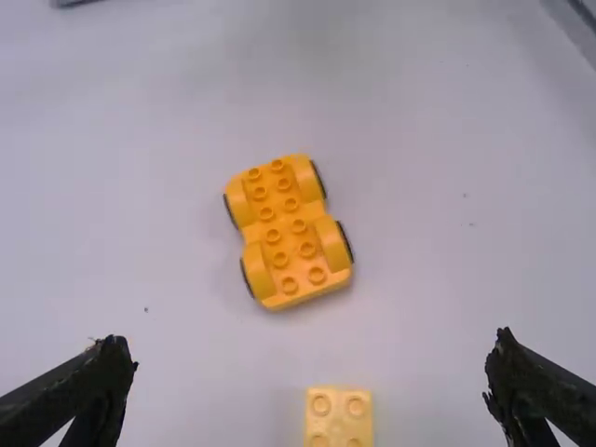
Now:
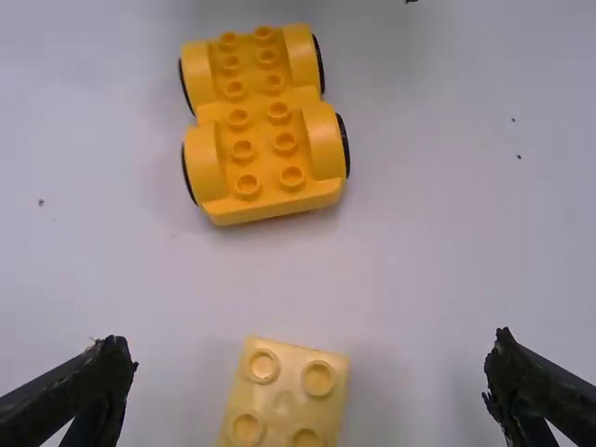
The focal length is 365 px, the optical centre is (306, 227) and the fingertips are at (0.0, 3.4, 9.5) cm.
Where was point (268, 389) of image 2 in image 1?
[326, 418]
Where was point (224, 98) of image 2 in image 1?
[260, 220]
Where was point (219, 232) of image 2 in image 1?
[271, 313]
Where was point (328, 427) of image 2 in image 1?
[366, 436]
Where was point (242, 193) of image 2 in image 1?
[286, 290]
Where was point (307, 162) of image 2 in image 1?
[324, 261]
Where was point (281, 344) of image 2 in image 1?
[329, 388]
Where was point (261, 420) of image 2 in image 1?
[326, 437]
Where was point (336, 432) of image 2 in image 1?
[371, 438]
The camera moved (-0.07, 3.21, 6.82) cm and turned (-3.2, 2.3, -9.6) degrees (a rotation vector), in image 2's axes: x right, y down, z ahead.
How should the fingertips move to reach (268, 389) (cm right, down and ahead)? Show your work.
Same point in image 1: (326, 418)
Lens distortion: small, but the parallax is too slight for a reliable depth
Estimated depth ≈ 10.3 cm
Right of the camera = (x - centre x) × depth / focal length = (268 - 306) × 10.3 / 365 = -1.1 cm
Down from the camera = (y - centre y) × depth / focal length = (389 - 227) × 10.3 / 365 = 4.6 cm
Offset = (right, down, depth) - fingertips = (-1.1, 4.6, 10.3) - (0.0, 3.4, 9.5) = (-1.1, 1.2, 0.8) cm
Would the fingertips close on that exact spot? maybe
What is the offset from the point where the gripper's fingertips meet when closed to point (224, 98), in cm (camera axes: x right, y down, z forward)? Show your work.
Same point in image 1: (260, 220)
Lens distortion: small
Without the rotation = (260, 220) rotated by (3.2, -2.3, 9.6) degrees = (248, 191)
Parallax in y = 191 - 98 = 93 px
Pixels from centre = 191 - 227 = -36 px
Depth = (focal length × move down - pixels from centre × move ahead) / parallax = (365 × 3.21 - (-36) × 6.82) / 93 = (1171.65 - (-245.52)) / 93 = 1417.17 / 93 = 15.2 cm
Right of the camera = (x - centre x) × depth / focal length = (224 - 306) × 15.2 / 365 = -3.4 cm
Down from the camera = (y - centre y) × depth / focal length = (98 - 227) × 15.2 / 365 = -5.4 cm
Offset = (right, down, depth) - fingertips = (-3.4, -5.4, 15.2) - (0.0, 3.4, 9.5) = (-3.4, -8.8, 5.7) cm
Would the fingertips close on that exact spot? no
